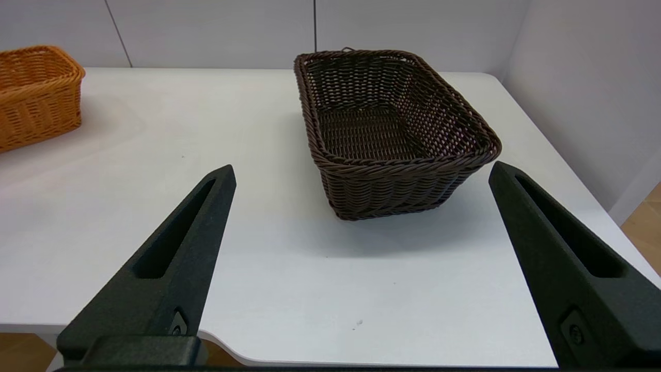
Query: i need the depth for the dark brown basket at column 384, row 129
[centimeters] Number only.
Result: 53.5
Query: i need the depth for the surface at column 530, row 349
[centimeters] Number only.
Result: 29.3
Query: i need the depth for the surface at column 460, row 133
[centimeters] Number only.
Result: 41.4
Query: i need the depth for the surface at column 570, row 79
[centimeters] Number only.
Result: 52.8
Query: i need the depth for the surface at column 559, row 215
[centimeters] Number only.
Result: 9.4
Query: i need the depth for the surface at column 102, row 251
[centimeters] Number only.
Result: 37.7
